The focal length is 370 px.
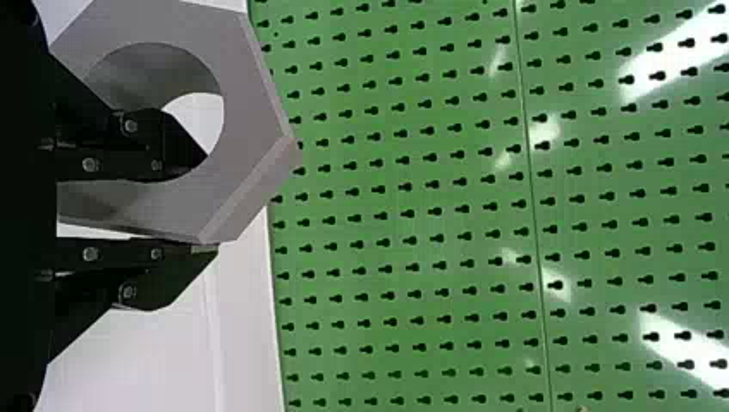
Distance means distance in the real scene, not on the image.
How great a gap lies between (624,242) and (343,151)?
539 millimetres

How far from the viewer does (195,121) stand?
53.3 cm

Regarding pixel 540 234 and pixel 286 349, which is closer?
pixel 540 234

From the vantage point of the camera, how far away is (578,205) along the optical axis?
26.22 inches

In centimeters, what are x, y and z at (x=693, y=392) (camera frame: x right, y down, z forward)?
(57.2, 32.0, 64.2)

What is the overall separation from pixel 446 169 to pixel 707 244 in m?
0.471

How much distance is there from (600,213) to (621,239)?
0.057 metres

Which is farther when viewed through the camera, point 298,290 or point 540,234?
point 298,290

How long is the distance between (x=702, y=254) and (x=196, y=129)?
0.857 metres

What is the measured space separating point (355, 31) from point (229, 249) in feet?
1.562

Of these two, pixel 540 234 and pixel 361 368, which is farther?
pixel 361 368

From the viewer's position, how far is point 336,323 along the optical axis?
0.738 m

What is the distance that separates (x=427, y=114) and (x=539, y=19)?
265 mm

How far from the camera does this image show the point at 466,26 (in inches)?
27.36

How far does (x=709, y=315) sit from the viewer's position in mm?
636

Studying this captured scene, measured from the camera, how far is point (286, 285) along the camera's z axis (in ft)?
2.433

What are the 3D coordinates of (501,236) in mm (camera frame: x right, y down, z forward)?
(248, 49, 683)

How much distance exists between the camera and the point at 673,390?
642 mm

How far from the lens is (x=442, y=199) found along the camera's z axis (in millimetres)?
699

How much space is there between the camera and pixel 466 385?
69.1 cm

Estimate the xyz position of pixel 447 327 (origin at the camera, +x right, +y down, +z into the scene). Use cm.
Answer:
(15.3, 22.1, 69.6)
